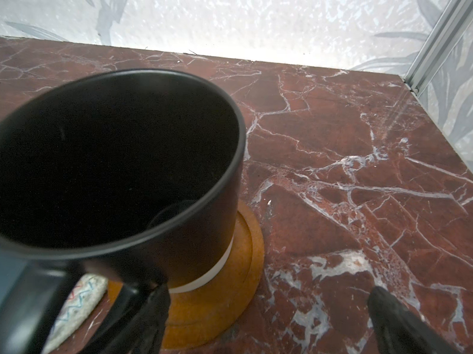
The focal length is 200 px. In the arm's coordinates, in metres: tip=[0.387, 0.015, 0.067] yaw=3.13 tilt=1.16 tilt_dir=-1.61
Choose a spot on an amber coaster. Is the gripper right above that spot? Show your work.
Amber coaster: pixel (206, 309)
Spot straight below the gripper: (257, 315)
Error right in the picture ≈ -0.034 m
Error up in the picture ≈ 0.002 m
Picture right, in the arm's axes = (cos(yaw), sin(yaw)) = (cos(3.13), sin(3.13)) = (-1.000, 0.012)
Picture up, in the arm's axes = (-sin(yaw), cos(yaw)) = (-0.012, -1.000)
Move = error right * picture right + error up * picture up = -0.034 * (-1.000, 0.012) + 0.002 * (-0.012, -1.000) = (0.034, -0.002) m
Target = tip + move = (0.387, 0.015) + (0.034, -0.002) = (0.421, 0.013) m
Length of the move = sqrt(0.034^2 + (-0.002)^2) = 0.034 m
Lined up (within 0.02 m)? 0.034 >= 0.02, so no
